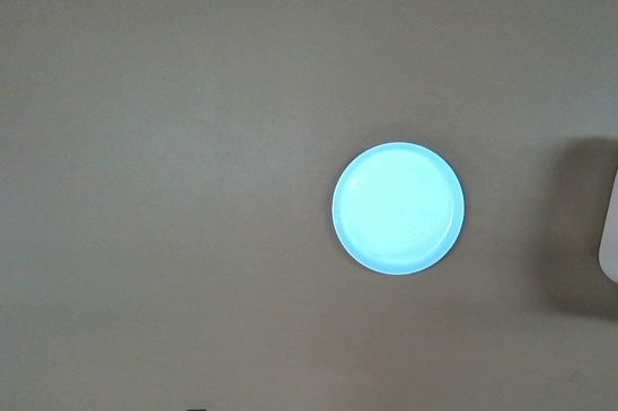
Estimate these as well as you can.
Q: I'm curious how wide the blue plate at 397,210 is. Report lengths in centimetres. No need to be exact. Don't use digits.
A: eighteen centimetres
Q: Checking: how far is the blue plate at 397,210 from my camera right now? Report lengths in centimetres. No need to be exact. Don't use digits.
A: sixty-three centimetres
